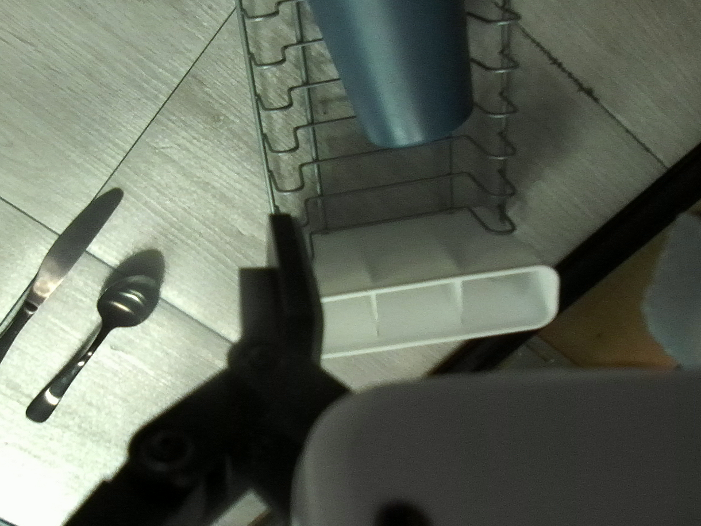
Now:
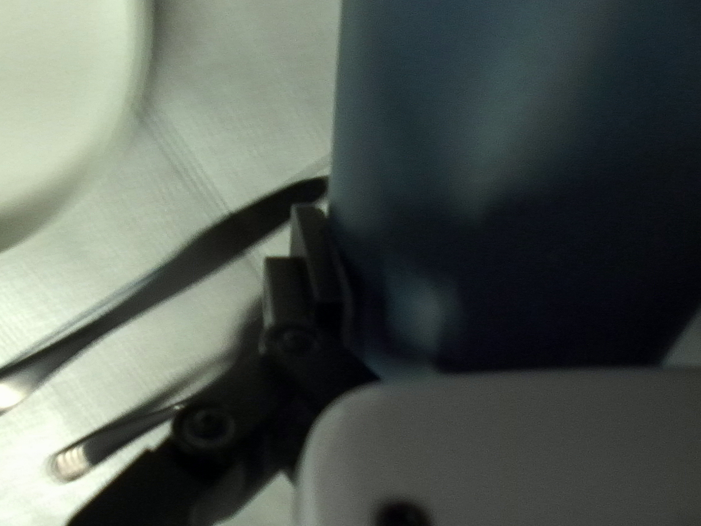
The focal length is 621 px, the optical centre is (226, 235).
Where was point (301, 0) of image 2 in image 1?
[44, 77]
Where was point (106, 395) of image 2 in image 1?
[44, 363]
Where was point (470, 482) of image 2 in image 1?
on the gripper
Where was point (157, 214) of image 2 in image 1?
[20, 244]
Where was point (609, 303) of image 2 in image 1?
moved
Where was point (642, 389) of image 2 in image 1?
on the gripper
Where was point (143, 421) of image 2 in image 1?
[75, 373]
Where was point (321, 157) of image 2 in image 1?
[110, 174]
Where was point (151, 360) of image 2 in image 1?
[62, 334]
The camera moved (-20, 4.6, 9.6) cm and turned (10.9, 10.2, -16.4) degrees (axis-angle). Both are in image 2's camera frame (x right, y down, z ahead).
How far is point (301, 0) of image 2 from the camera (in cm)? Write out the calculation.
Match in image 1: (44, 77)
Lens distortion: small
With the camera's turn undone = (44, 77) rotated by (-10.9, -10.2, 16.4) degrees = (-35, 130)
Parallax in x = -35 - 301 = -336 px
Pixels from centre = -35 - 226 = -261 px
Depth = (focal length × move right - pixels from centre × move ahead) / parallax = (621 × (-20) - (-261) × 9.6) / (-336) = (-12420 - (-2505.6)) / (-336) = -9914.4 / (-336) = 29.5 cm
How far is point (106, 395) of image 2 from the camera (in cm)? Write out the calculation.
Match in image 1: (44, 363)
Lens distortion: small
With the camera's turn undone = (44, 363) rotated by (-10.9, -10.2, 16.4) degrees = (-149, 424)
Parallax in x = -149 - 106 = -255 px
Pixels from centre = -149 - 226 = -375 px
Depth = (focal length × move right - pixels from centre × move ahead) / parallax = (621 × (-20) - (-375) × 9.6) / (-255) = (-12420 - (-3600)) / (-255) = -8820 / (-255) = 34.6 cm
